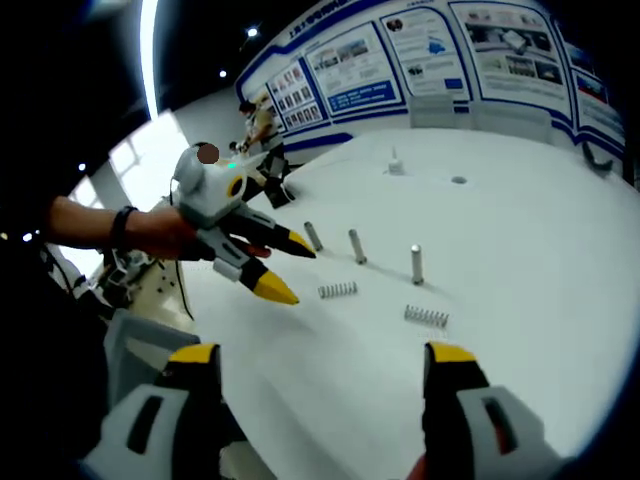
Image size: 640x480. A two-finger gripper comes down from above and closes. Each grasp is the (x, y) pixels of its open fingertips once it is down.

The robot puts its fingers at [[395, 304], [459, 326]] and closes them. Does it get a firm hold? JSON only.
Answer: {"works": true}

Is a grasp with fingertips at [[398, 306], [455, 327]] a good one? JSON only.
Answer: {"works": true}

